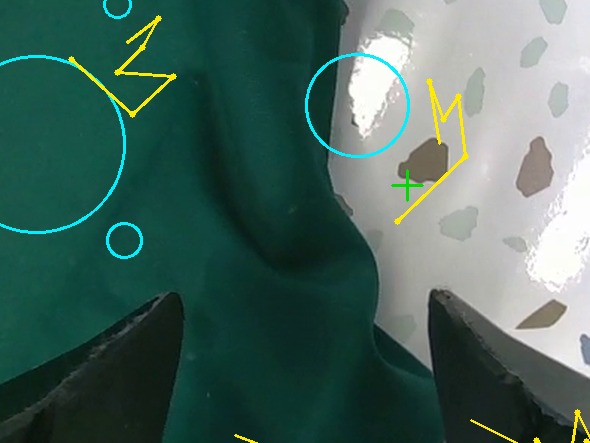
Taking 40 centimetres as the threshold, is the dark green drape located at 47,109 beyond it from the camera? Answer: No
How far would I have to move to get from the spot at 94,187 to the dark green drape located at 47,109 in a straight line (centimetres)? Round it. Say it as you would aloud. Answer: Three centimetres
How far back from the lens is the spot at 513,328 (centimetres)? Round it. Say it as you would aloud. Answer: Twenty-one centimetres
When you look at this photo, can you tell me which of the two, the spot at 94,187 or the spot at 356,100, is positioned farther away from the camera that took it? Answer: The spot at 356,100
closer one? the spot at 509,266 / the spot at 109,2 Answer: The spot at 109,2
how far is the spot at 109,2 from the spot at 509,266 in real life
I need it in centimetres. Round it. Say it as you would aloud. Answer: Sixteen centimetres
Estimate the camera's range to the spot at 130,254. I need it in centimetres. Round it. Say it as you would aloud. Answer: Eighteen centimetres
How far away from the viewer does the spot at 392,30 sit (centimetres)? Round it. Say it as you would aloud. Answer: Twenty-one centimetres
